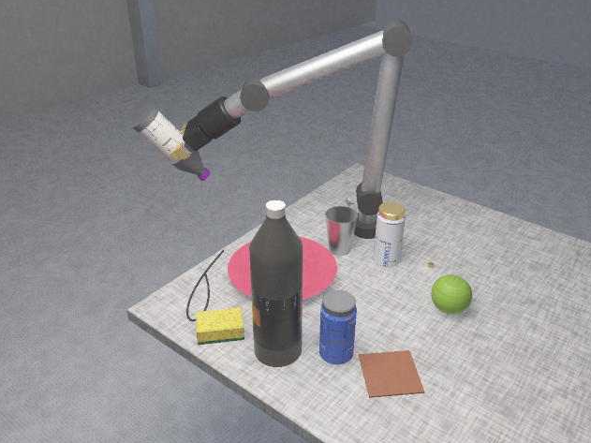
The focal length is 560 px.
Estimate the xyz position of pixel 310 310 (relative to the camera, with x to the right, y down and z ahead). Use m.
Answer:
(0.031, 0.179, 1.136)

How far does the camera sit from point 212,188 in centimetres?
292.3

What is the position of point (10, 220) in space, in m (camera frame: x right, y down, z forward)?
(-1.328, -0.006, 2.662)

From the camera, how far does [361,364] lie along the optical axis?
1.011 metres

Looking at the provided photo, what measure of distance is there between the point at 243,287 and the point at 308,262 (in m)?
0.171

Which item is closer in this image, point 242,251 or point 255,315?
point 255,315

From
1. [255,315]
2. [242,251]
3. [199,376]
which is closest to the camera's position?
[255,315]

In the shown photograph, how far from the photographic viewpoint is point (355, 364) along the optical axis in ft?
3.331

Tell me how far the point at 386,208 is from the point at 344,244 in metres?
0.137

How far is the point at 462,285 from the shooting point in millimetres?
1092

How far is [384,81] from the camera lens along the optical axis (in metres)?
1.152

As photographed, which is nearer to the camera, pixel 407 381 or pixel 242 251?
pixel 407 381

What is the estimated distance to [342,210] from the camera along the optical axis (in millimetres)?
1291

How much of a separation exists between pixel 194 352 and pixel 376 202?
0.532m

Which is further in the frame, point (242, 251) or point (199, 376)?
point (199, 376)

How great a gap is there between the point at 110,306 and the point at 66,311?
15.8 cm

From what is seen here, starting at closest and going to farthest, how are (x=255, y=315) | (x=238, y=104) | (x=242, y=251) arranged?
(x=255, y=315), (x=238, y=104), (x=242, y=251)

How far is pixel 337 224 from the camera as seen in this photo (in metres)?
1.233

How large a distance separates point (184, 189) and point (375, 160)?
5.988 ft

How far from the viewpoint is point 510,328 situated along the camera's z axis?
109.2cm

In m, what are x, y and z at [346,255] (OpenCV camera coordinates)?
(0.117, 0.077, 1.293)

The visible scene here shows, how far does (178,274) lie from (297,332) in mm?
1417

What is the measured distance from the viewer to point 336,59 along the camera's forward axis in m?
1.123
